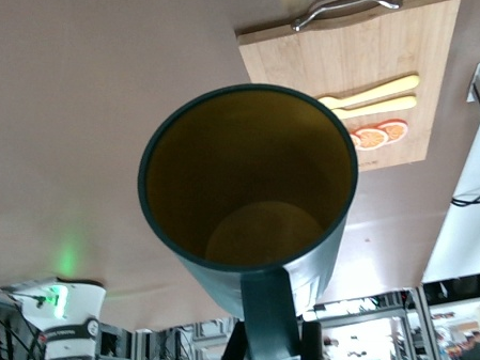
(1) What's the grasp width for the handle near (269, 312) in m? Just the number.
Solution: 0.017
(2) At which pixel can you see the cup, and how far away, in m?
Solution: (247, 189), 0.217 m
